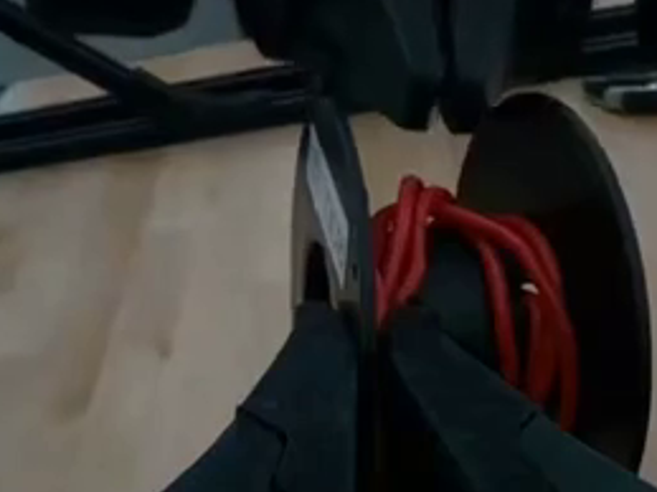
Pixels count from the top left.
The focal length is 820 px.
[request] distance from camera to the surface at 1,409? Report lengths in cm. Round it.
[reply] 46 cm.
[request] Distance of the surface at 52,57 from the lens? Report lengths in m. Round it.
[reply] 0.62 m.
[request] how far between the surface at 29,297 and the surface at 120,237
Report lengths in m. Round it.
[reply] 0.08 m.
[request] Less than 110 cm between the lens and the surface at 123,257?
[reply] Yes.
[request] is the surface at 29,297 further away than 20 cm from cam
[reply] Yes.
